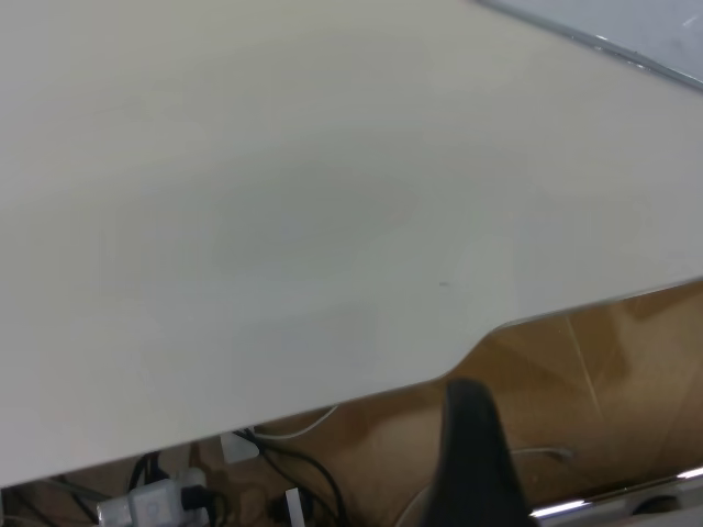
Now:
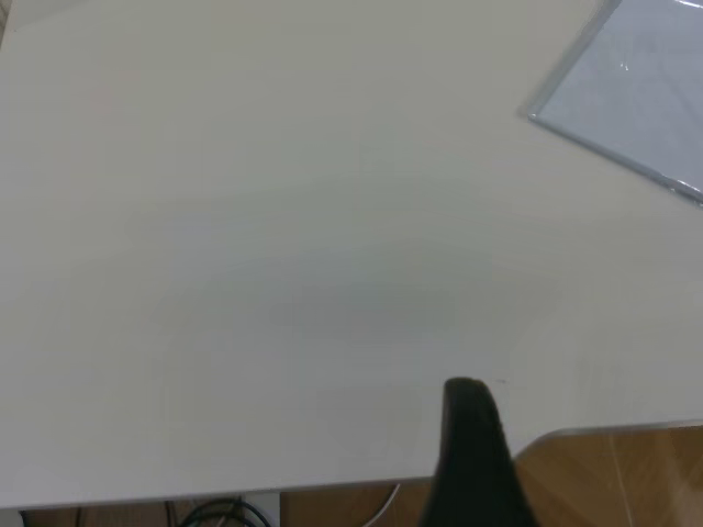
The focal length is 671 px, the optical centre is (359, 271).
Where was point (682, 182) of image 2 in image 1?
[605, 39]
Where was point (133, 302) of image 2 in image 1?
[40, 259]
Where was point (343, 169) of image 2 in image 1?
[245, 74]
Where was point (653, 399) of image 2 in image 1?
[594, 277]
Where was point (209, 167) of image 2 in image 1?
[93, 91]
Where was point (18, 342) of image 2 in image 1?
out of view
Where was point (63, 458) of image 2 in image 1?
[1, 435]
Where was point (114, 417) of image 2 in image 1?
[47, 385]
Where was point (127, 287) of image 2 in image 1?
[30, 243]
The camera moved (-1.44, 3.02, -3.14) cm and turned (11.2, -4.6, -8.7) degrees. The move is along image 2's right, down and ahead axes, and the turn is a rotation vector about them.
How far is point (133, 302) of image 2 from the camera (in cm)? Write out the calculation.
In image 1: (40, 259)
Lens distortion: small
Without the rotation = (40, 259) rotated by (-11.2, 4.6, 8.7) degrees = (97, 346)
Disparity in y = 346 - 302 = 44 px
Pixels from centre = 346 - 271 = 75 px
Depth = (focal length · move down - pixels from centre · move ahead) / disparity = (671 · 3.02 - 75 · (-3.14)) / 44 = (2026.42 - (-235.5)) / 44 = 2261.92 / 44 = 51.4 cm
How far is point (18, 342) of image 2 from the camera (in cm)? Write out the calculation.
In image 1: out of view, so can't triangulate
Depth ≈ 49.8 cm
